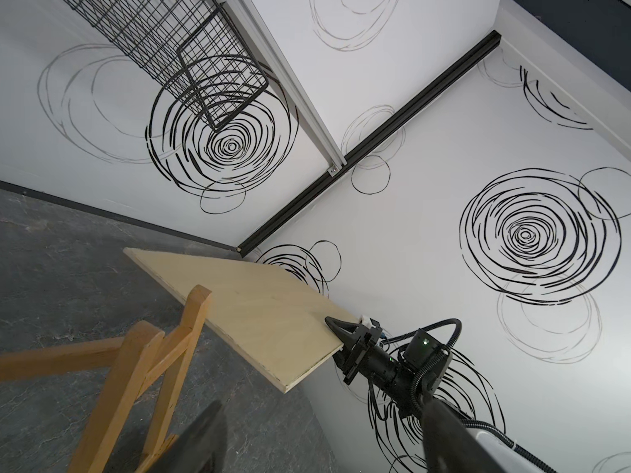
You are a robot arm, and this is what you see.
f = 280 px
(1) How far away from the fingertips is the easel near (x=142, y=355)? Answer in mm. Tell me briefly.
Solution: 131 millimetres, roughly.
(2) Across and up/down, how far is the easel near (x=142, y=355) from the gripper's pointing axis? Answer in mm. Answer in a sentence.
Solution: Aligning the claw with the easel near (x=142, y=355) in gripper coordinates takes 110 millimetres to the left and 38 millimetres down.
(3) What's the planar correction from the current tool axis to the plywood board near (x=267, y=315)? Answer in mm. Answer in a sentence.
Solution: Move 92 millimetres to the left and 190 millimetres down.
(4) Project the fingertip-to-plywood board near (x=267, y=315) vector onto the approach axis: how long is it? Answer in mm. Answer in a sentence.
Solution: The plywood board near (x=267, y=315) is 284 millimetres ahead.
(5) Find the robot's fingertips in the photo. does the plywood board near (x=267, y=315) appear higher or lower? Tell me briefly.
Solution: In the photo, the plywood board near (x=267, y=315) appears higher than the robot's fingertips.
